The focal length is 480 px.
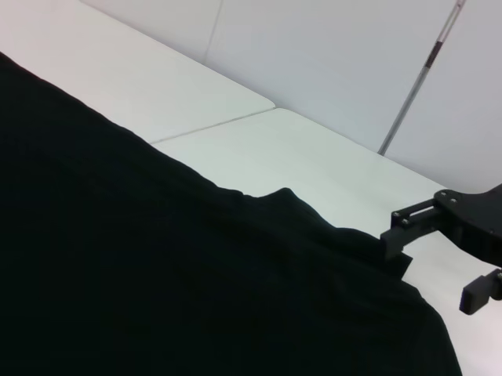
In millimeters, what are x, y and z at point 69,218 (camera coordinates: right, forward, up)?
(-141, 386, -22)

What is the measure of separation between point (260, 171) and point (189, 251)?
21.7 centimetres

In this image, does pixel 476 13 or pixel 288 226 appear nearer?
pixel 288 226

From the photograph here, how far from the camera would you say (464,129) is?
0.74 m

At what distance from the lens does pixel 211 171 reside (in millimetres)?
546

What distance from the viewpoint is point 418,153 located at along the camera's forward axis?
0.78 metres

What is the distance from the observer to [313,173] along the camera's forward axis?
0.64 m

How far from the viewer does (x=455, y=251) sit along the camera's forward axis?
57.0 cm

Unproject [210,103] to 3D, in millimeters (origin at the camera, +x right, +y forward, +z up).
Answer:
(-55, 744, 136)

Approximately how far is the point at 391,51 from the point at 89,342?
0.64 metres

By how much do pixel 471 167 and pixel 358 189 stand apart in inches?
9.02

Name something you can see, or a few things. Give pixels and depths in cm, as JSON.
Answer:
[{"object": "shirt", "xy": [157, 275], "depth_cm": 36.0}]

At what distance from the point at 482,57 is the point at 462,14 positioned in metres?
0.07

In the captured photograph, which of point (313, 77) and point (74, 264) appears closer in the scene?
point (74, 264)

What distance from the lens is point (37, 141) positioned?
471 millimetres

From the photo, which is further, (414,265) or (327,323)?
(414,265)

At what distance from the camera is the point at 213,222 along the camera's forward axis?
0.44 m

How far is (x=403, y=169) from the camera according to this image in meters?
0.77
